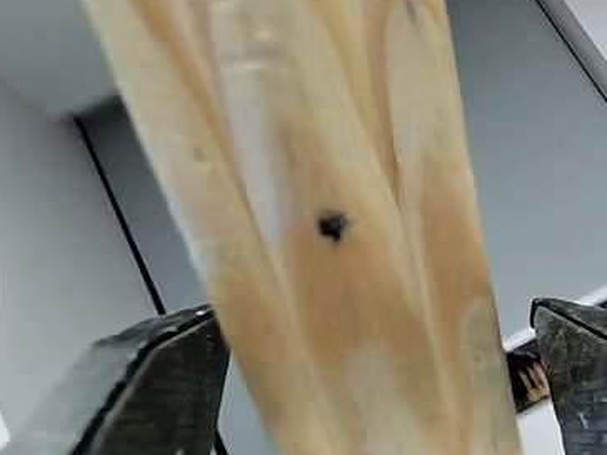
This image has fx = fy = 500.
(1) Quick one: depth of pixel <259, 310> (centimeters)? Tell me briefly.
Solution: Roughly 8.0 cm.
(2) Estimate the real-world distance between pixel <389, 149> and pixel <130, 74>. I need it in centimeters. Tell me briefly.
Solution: They're about 3.7 cm apart.
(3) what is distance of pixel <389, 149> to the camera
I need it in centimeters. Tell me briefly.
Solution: Roughly 7.7 cm.
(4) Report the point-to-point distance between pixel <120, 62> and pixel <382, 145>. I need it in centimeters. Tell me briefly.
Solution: 3.8 cm or so.
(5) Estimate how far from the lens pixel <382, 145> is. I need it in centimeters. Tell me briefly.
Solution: Roughly 7.7 cm.
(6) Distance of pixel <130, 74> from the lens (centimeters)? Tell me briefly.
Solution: Estimated at 7.8 cm.
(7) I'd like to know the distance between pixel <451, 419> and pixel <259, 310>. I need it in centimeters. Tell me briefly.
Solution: I'd say 3.8 cm.
